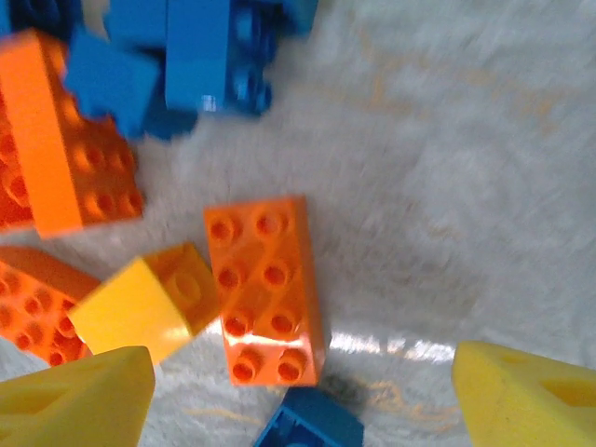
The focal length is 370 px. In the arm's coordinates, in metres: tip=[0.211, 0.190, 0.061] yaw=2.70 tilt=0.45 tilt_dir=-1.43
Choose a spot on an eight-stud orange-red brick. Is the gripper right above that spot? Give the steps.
Eight-stud orange-red brick: pixel (267, 289)
Where the gripper would land: (333, 310)
Error right in the image ≈ -0.018 m
Error up in the image ≈ 0.012 m
Image right, in the arm's axes = (cos(yaw), sin(yaw)) = (cos(2.70), sin(2.70)) = (-0.904, 0.427)
Image up, in the arm's axes = (-sin(yaw), cos(yaw)) = (-0.427, -0.904)
Move = error right · image right + error up · image up = -0.018 · (-0.904, 0.427) + 0.012 · (-0.427, -0.904) = (0.011, -0.019) m
Target = tip + move = (0.211, 0.190) + (0.011, -0.019) = (0.222, 0.171) m
Distance to move = √(0.011² + (-0.019)²) = 0.022 m
Lined up (within 0.02 m)? 0.022 ≥ 0.02, so no
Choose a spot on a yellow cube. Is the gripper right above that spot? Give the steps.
Yellow cube: pixel (144, 303)
Where the gripper would land: (333, 310)
Error right in the image ≈ -0.055 m
Error up in the image ≈ 0.009 m
Image right, in the arm's axes = (cos(yaw), sin(yaw)) = (cos(2.70), sin(2.70)) = (-0.904, 0.427)
Image up, in the arm's axes = (-sin(yaw), cos(yaw)) = (-0.427, -0.904)
Move = error right · image right + error up · image up = -0.055 · (-0.904, 0.427) + 0.009 · (-0.427, -0.904) = (0.046, -0.032) m
Target = tip + move = (0.211, 0.190) + (0.046, -0.032) = (0.257, 0.158) m
Distance to move = √(0.046² + (-0.032)²) = 0.056 m
Lined up (within 0.02 m)? 0.056 ≥ 0.02, so no
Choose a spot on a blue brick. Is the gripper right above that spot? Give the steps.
Blue brick: pixel (312, 424)
Where the gripper would land: (333, 310)
Error right in the image ≈ -0.005 m
Error up in the image ≈ -0.032 m
Image right, in the arm's axes = (cos(yaw), sin(yaw)) = (cos(2.70), sin(2.70)) = (-0.904, 0.427)
Image up, in the arm's axes = (-sin(yaw), cos(yaw)) = (-0.427, -0.904)
Move = error right · image right + error up · image up = -0.005 · (-0.904, 0.427) + (-0.032) · (-0.427, -0.904) = (0.018, 0.027) m
Target = tip + move = (0.211, 0.190) + (0.018, 0.027) = (0.229, 0.217) m
Distance to move = √(0.018² + 0.027²) = 0.032 m
Lined up (within 0.02 m)? 0.032 ≥ 0.02, so no
